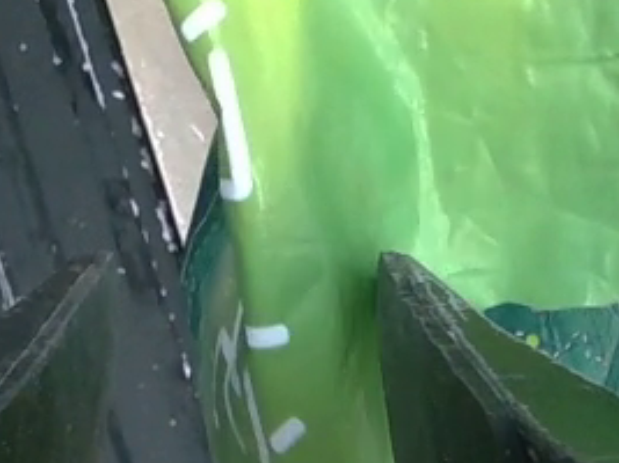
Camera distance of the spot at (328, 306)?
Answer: Looks like 14.6 centimetres.
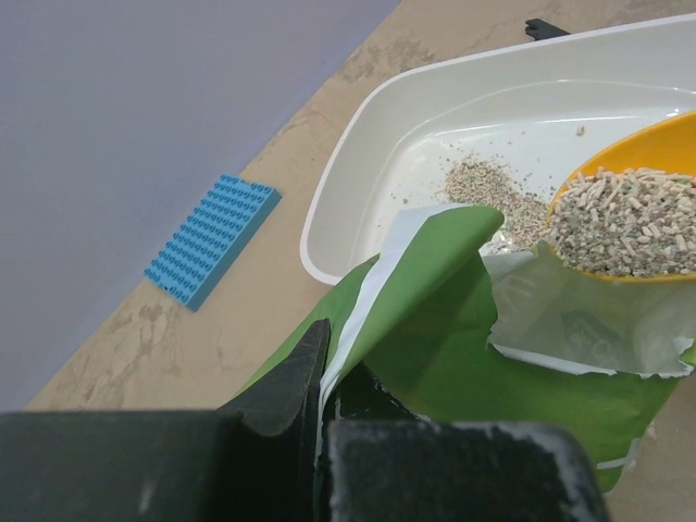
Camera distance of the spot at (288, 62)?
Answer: Looks like 67.4 centimetres.
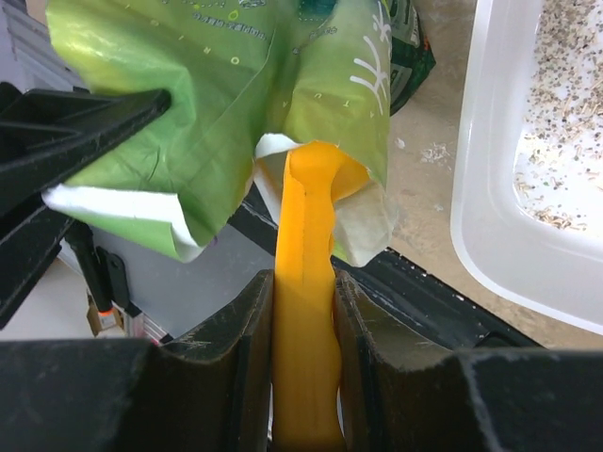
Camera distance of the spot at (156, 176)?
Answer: Looks like 15.0 centimetres.
